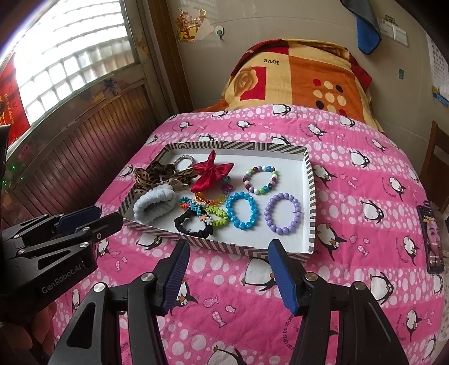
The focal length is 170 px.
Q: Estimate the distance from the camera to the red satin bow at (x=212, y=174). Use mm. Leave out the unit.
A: 301
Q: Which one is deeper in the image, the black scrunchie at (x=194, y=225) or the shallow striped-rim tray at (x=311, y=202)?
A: black scrunchie
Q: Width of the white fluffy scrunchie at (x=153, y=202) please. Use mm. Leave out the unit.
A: 50
